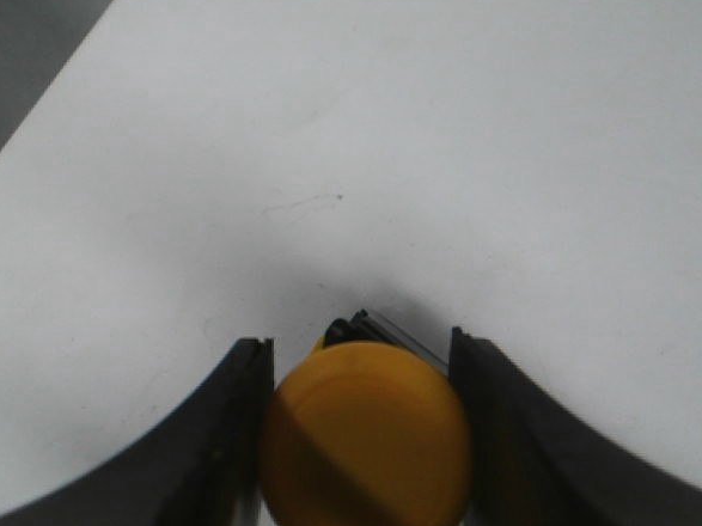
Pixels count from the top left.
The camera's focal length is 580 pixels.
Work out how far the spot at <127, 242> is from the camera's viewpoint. That's 17.5 cm.
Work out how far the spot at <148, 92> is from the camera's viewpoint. That's 17.7 cm.
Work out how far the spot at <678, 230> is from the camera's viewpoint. That's 18.0 cm.
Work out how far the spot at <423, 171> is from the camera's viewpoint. That's 17.8 cm.
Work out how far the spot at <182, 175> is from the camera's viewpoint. That's 17.6 cm.
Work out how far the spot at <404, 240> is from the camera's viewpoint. That's 17.8 cm.
